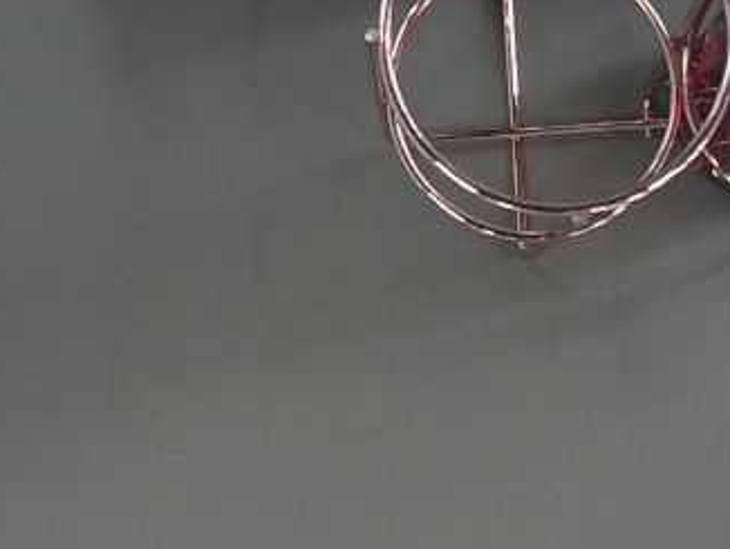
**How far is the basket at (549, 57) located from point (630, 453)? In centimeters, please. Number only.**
14.0

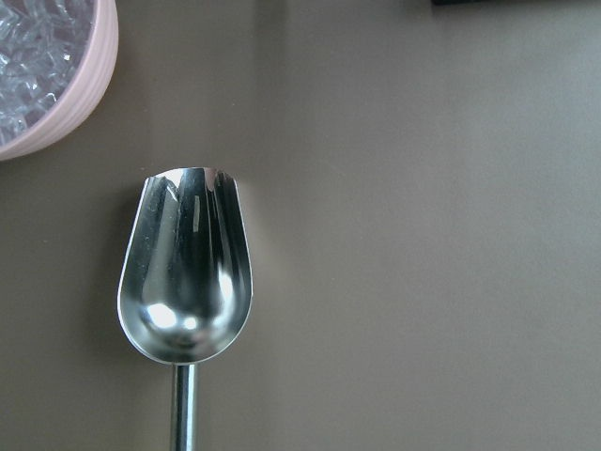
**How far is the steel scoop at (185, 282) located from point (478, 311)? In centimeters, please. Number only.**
22.9

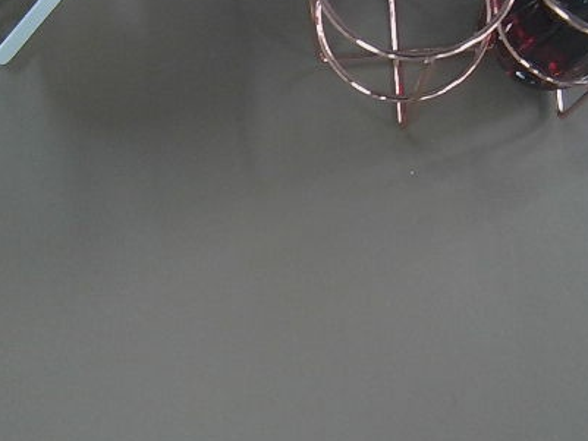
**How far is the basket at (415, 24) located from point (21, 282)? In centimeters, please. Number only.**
26.4

